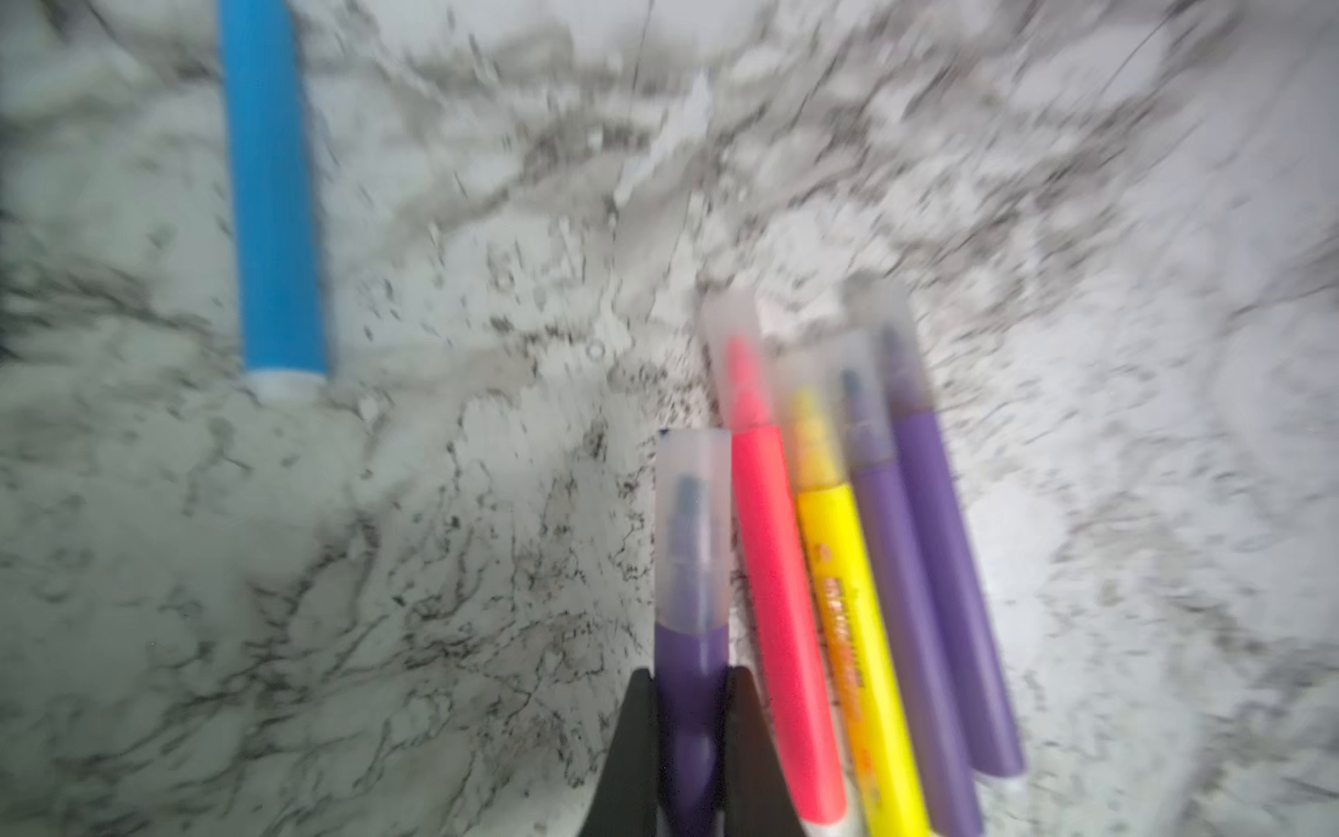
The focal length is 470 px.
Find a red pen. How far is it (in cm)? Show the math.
Pixel: (764, 503)
Edge pixels: (746, 564), (803, 554)
Size in the image = √((803 - 746)² + (564 - 554)²) = 58 px
Actual size ≈ 1.5 cm
Depth = focal length × actual size / size in the image = 470 × 1.5 / 58 = 12.2 cm
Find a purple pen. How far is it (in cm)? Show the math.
Pixel: (704, 690)
Edge pixels: (655, 632), (727, 633)
Size in the image = √((727 - 655)² + (633 - 632)²) = 72 px
Actual size ≈ 1.2 cm
Depth = focal length × actual size / size in the image = 470 × 1.2 / 72 = 7.8 cm
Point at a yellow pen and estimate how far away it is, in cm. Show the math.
Pixel: (830, 518)
Edge pixels: (819, 603), (875, 591)
Size in the image = √((875 - 819)² + (603 - 591)²) = 57 px
Actual size ≈ 1.5 cm
Depth = focal length × actual size / size in the image = 470 × 1.5 / 57 = 12.4 cm
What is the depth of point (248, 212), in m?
0.108
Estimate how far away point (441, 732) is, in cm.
11.7
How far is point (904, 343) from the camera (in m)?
0.137
